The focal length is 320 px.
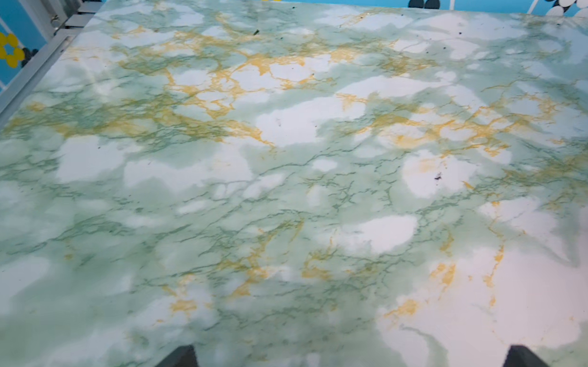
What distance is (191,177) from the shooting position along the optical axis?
0.231m

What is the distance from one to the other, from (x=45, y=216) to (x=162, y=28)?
21.5 cm

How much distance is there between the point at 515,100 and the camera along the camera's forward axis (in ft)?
0.887

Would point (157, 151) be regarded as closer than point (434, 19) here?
Yes

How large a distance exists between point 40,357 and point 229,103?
0.186 metres

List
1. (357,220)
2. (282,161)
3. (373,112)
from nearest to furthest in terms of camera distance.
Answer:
(357,220), (282,161), (373,112)

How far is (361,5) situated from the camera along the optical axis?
1.283ft

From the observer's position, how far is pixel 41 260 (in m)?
0.201

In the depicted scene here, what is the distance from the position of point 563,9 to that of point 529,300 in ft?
1.347

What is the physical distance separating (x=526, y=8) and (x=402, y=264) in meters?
0.402

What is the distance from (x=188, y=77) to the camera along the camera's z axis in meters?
0.298

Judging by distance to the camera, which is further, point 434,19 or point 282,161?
point 434,19

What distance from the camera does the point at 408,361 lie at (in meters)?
0.155

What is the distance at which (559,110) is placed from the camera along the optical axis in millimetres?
260

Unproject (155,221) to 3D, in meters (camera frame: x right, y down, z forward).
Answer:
(-0.082, 0.022, 0.211)

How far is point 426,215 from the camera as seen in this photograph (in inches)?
8.00

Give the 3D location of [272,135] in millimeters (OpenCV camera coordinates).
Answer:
(-14, -35, 252)

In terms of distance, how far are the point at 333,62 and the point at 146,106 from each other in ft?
0.548

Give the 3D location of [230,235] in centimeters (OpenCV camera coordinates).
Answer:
(-3.7, 3.0, 20.3)

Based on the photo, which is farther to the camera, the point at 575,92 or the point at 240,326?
the point at 575,92

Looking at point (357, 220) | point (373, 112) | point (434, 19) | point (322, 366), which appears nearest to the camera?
point (322, 366)

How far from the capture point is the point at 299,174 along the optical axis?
22.8 cm

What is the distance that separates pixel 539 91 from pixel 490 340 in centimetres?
24.3
